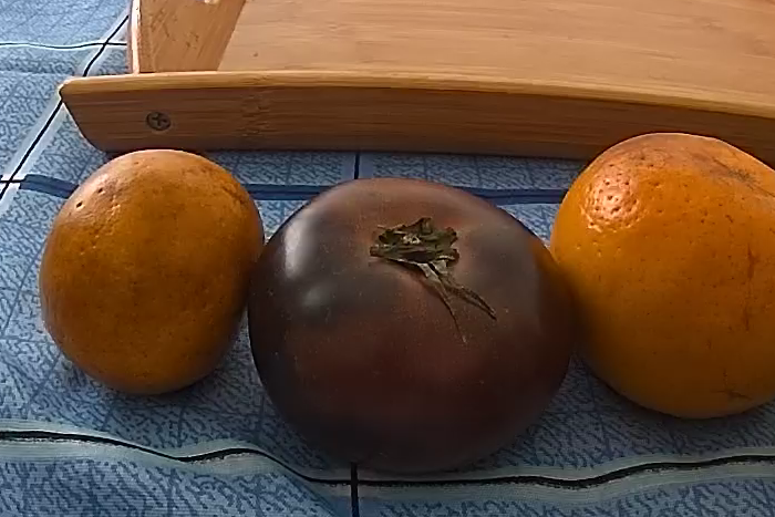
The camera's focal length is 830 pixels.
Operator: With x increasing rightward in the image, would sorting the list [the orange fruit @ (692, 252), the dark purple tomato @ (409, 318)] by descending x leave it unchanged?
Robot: yes
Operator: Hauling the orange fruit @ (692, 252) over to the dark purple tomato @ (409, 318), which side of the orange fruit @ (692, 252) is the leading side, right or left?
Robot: left
